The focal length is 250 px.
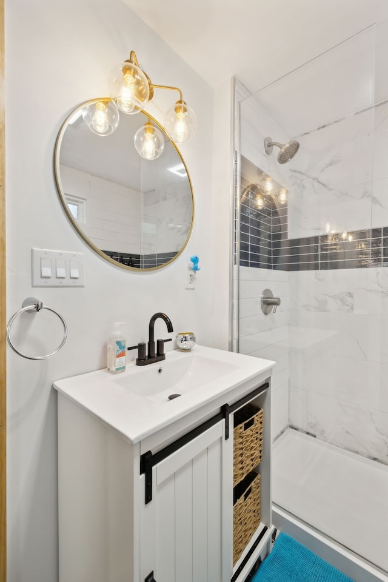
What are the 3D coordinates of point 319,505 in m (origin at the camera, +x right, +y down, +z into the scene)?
(0.65, 1.12, 1.32)

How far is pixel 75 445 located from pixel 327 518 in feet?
4.24

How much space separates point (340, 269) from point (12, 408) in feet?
5.54

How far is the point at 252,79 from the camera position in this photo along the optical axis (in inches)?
62.1

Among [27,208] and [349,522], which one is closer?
[27,208]

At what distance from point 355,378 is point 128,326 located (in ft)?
4.72

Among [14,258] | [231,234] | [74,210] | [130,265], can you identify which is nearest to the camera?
[14,258]

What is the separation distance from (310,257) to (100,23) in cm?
155

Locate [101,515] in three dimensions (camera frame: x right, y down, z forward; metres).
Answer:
(-0.25, 0.61, 0.69)

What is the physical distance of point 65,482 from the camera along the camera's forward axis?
848mm

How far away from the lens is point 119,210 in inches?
43.1

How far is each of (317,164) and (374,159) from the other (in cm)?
33

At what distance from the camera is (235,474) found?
101 centimetres

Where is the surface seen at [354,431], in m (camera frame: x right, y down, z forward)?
(1.01, 0.88, 1.59)

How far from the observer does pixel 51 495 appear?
0.88m

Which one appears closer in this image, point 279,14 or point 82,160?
point 82,160

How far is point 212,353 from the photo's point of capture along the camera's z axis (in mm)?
1315

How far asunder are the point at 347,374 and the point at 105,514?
153 cm

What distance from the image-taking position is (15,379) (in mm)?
802

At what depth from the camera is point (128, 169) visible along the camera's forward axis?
3.73 feet

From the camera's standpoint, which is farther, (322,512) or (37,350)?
(322,512)

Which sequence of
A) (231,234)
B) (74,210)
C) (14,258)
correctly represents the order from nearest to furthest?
(14,258) < (74,210) < (231,234)

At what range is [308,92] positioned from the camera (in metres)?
1.50
